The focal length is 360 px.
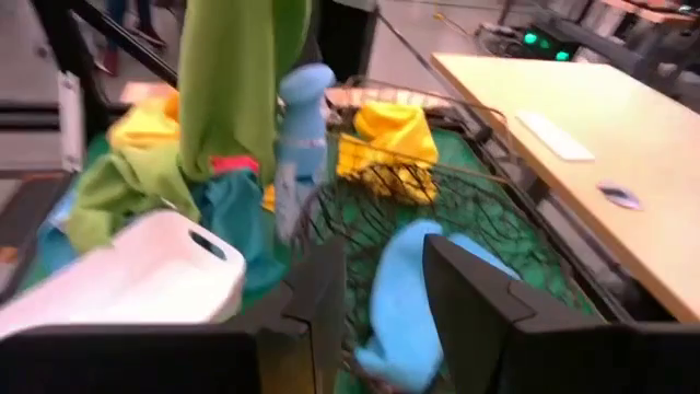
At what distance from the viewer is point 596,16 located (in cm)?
327.0

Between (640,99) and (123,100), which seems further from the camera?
(640,99)

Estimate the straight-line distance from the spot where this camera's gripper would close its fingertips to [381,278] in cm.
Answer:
32.4

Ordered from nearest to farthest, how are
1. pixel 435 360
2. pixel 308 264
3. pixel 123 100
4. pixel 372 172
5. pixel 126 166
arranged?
pixel 308 264 → pixel 435 360 → pixel 126 166 → pixel 372 172 → pixel 123 100

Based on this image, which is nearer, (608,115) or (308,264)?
(308,264)

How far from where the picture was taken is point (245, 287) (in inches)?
16.86

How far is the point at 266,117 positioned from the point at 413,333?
26.2 cm

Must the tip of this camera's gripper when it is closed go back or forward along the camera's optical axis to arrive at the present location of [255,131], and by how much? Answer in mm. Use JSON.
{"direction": "forward", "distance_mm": 235}

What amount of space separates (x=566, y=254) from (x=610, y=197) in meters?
0.23

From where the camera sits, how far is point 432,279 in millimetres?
98

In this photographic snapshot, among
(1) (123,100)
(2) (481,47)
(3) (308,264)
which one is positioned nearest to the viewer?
(3) (308,264)

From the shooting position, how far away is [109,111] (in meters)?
0.63

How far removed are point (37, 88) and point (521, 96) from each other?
260.6 cm

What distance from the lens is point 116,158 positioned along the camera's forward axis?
1.445 ft

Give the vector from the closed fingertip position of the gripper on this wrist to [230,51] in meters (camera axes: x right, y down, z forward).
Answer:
(-0.110, -0.139, 0.186)

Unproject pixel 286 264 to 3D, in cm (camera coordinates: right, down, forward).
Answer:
(-8.4, 9.0, 47.5)

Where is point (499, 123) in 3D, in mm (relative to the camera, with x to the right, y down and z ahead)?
(362, -177, 854)

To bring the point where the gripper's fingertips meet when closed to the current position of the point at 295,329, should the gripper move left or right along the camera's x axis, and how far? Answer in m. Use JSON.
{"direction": "left", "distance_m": 0.019}

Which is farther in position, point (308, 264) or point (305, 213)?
point (305, 213)

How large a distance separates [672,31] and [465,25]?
202.5 cm

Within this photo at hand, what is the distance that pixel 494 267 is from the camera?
3.16 inches

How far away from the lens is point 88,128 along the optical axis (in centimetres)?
58.9

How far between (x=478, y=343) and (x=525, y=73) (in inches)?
50.01

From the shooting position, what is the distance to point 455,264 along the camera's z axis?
8.3cm

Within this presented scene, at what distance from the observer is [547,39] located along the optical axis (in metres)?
3.17

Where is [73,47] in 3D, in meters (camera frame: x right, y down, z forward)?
(-0.413, -0.224, 0.529)

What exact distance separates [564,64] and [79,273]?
1521 millimetres
